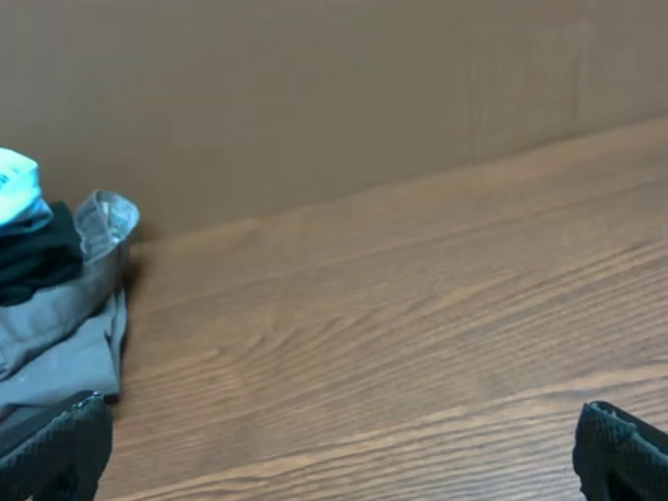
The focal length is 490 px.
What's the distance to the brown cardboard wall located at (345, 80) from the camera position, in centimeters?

The depth is 55.2 cm.

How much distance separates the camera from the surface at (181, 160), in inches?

I'd say 22.6 in.

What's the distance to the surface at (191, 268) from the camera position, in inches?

21.0 in.

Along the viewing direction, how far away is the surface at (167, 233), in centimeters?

It's about 62.2 cm away.

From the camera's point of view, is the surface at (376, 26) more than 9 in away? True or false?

True

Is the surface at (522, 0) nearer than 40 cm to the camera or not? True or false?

False

